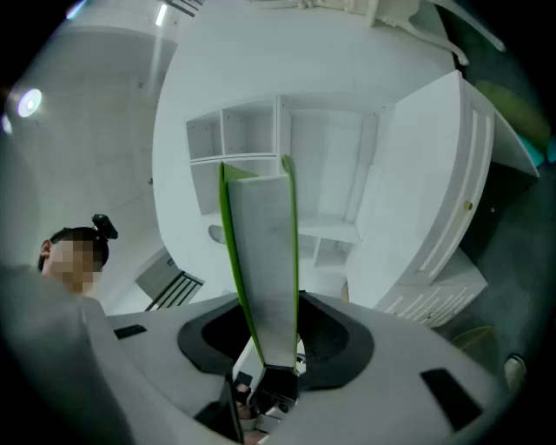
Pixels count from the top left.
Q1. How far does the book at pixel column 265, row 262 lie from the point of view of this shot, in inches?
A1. 3.1

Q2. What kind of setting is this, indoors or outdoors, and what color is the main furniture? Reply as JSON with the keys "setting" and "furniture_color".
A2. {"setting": "indoors", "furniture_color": "white"}

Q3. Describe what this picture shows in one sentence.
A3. A fisheye view from a gripper shows a white, green-edged object that looks like a book in front of a white cabinet with open shelves, with a person whose face is pixelated at the left.

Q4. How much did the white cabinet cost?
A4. I can't tell the cabinet's price from the photo.

